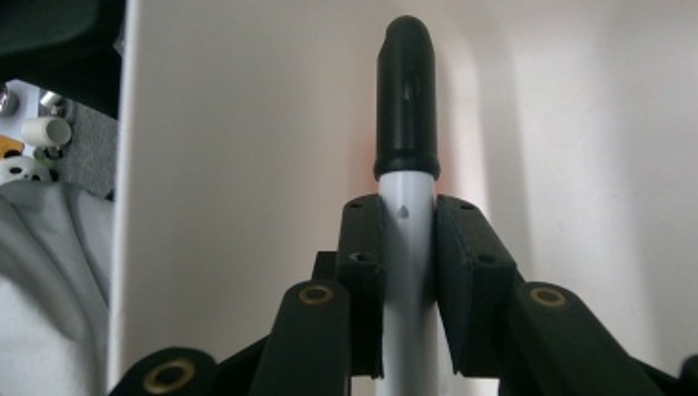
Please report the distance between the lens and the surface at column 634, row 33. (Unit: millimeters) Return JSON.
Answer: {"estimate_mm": 165}
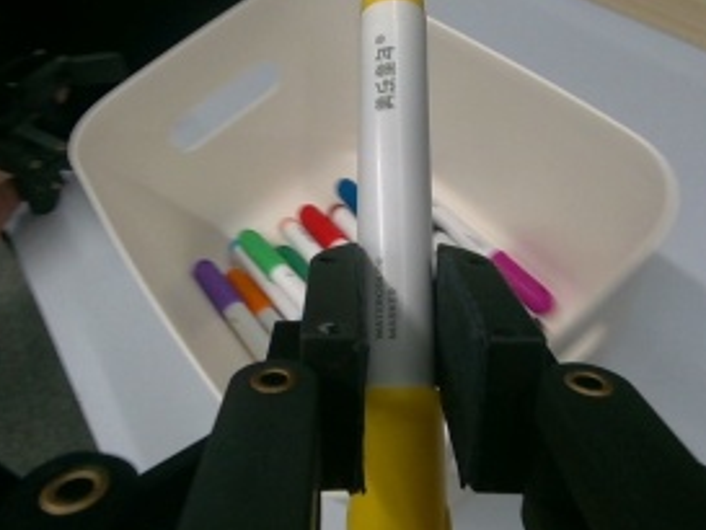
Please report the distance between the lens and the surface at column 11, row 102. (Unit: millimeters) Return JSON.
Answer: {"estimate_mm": 412}
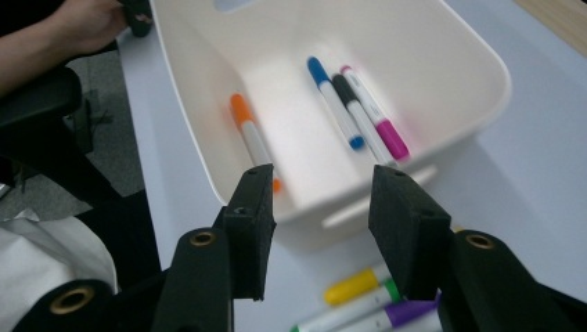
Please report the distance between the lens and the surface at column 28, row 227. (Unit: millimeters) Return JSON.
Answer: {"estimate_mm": 416}
